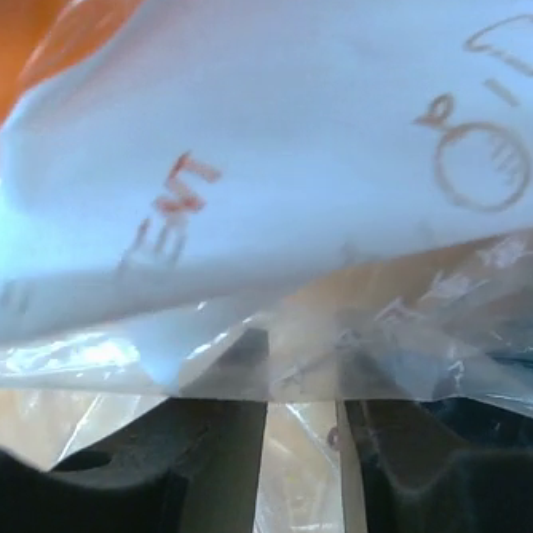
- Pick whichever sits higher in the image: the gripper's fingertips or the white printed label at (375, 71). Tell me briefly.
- In the image, the white printed label at (375, 71) appears higher than the gripper's fingertips.
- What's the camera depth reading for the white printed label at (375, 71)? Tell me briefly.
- I'd estimate 0.065 metres.
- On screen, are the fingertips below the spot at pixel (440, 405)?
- No.
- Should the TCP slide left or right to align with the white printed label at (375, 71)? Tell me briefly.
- It's right for the white printed label at (375, 71).
